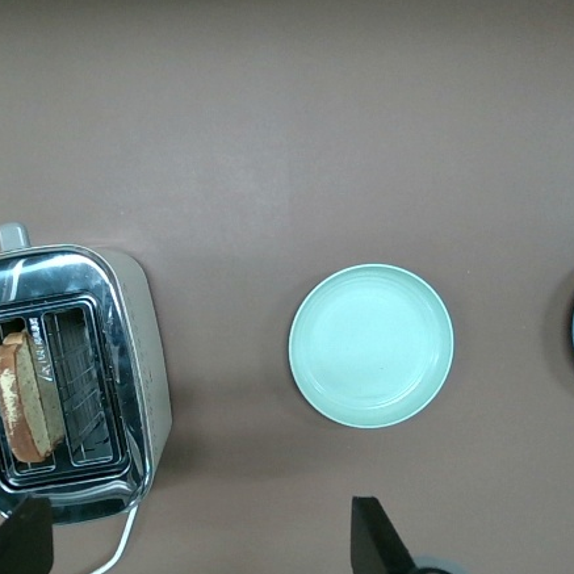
Assuming the fingertips can cover 0.12 meters in a straight line, is the toaster close enough for them to reach? Yes or no? -> No
When the toaster is moved to the bread slice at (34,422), is the motion up or down in the image? -> Down
Horizontally speaking, would a leftward step take the gripper toward the bread slice? Yes or no? -> Yes
Is a 0.2 meters forward movement of the gripper going to undershoot the bread slice with the fingertips? Yes or no? -> Yes
